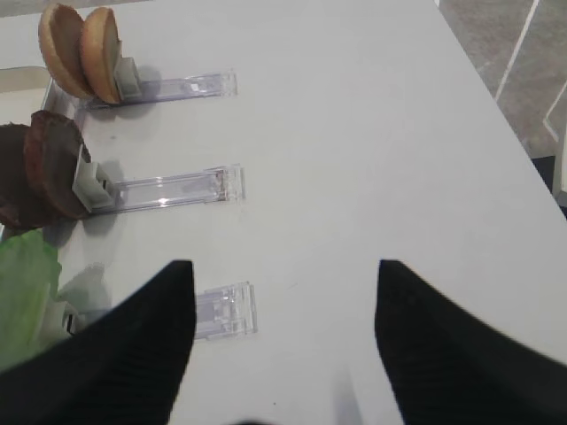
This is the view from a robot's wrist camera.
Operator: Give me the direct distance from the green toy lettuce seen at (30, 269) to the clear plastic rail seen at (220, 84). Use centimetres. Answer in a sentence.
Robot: The Euclidean distance from the green toy lettuce seen at (30, 269) to the clear plastic rail seen at (220, 84) measures 29.1cm.
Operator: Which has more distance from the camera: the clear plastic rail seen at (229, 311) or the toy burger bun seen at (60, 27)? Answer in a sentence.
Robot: For the toy burger bun seen at (60, 27) versus the clear plastic rail seen at (229, 311), the deeper object is the toy burger bun.
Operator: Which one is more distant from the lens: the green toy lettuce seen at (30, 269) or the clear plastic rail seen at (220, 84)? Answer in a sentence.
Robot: Of the two, the green toy lettuce seen at (30, 269) and the clear plastic rail seen at (220, 84), the farther is the clear plastic rail.
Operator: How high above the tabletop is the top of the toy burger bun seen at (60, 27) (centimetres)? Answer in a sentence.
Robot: Measured up from the tabletop, the highest point of the toy burger bun seen at (60, 27) is at 10.6cm.
